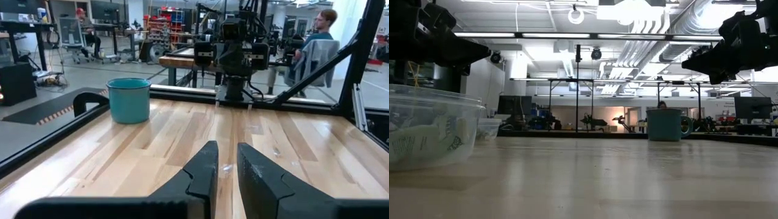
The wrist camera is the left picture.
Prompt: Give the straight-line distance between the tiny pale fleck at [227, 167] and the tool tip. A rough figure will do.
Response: 32 cm.

